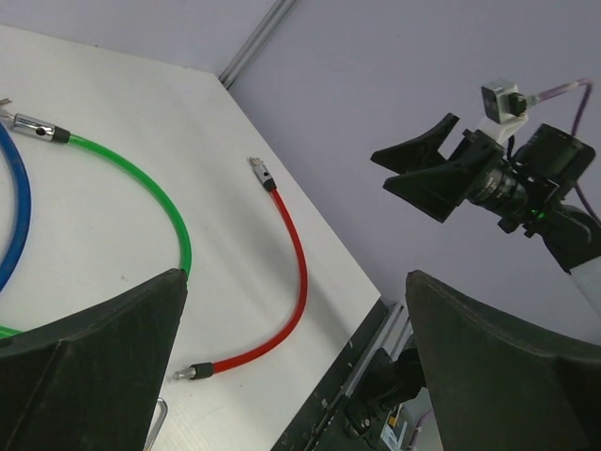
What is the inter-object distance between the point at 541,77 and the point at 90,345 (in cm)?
84.3

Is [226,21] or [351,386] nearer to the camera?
[351,386]

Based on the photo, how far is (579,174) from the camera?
0.410 metres

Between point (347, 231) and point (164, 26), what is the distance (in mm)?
600

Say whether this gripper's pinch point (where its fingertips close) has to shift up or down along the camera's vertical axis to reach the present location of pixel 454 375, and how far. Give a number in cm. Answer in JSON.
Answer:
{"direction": "down", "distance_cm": 2.3}

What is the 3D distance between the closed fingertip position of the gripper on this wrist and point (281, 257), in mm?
525

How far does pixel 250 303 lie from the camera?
55.0 cm

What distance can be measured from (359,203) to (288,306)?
1.268ft

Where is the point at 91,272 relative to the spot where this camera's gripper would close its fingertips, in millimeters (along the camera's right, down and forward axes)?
(-233, 28, 256)

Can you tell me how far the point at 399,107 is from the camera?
80.9 centimetres

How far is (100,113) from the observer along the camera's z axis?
563 mm

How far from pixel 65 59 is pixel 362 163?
61.1 centimetres

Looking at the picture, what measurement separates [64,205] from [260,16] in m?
0.680

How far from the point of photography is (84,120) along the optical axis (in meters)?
0.531

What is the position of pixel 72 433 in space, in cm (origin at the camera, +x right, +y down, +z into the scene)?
(-4.9, 4.3, 7.7)

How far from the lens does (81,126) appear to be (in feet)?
1.701

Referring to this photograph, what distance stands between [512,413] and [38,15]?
74.8cm

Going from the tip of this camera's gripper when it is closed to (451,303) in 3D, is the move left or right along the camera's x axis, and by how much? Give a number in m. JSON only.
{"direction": "right", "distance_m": 0.047}

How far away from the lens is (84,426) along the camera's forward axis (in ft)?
0.264

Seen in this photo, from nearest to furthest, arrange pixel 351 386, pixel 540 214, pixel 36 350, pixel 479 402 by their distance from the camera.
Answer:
pixel 36 350, pixel 479 402, pixel 540 214, pixel 351 386

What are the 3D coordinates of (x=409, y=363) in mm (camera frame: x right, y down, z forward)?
(162, 201, 551)

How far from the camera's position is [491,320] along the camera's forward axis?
92 mm

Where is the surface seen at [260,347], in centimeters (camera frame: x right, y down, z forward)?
(-5.9, 16.1, 50.5)

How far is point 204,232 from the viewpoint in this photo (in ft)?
1.869

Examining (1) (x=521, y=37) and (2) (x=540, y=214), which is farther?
(1) (x=521, y=37)

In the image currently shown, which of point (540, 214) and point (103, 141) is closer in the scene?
point (540, 214)

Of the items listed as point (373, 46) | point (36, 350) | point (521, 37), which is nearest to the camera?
point (36, 350)
